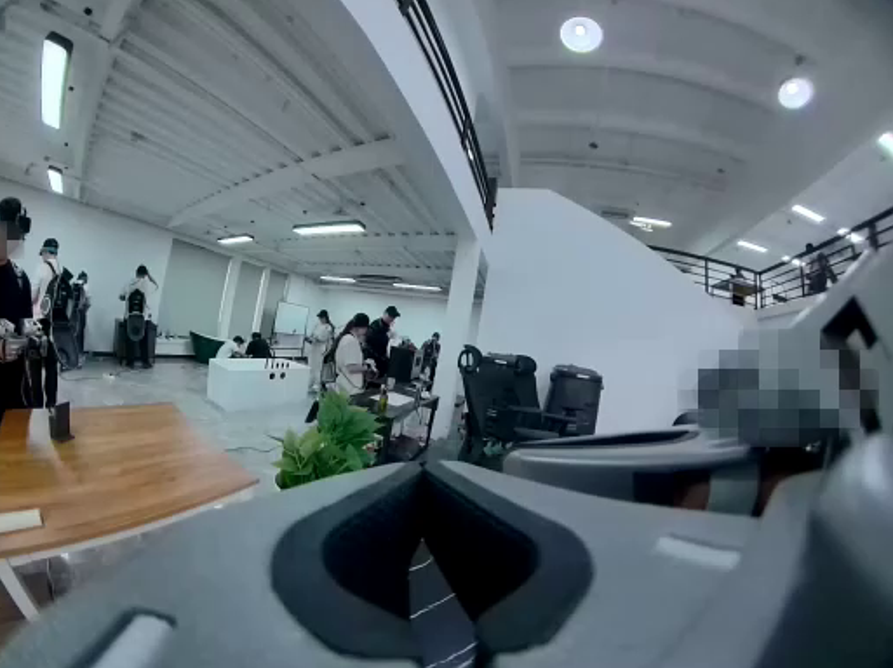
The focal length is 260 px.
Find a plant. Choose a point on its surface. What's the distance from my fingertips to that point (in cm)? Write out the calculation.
Where the fingertips would meet: pixel (440, 459), depth ≈ 11.0 cm
Plant: pixel (331, 458), depth ≈ 47.1 cm
Forward = object depth − fingertip depth = 47.1 − 11.0 = 36.1 cm
Right of the fingertips ≈ -18.5 cm
Down from the fingertips ≈ 18.1 cm
Straight-line distance = √(forward² + right² + down²) = √(36.1² + (-18.5)² + 18.1²) = 44.4 cm
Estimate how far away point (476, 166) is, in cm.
317.3
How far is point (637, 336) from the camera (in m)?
3.10
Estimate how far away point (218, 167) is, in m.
2.20
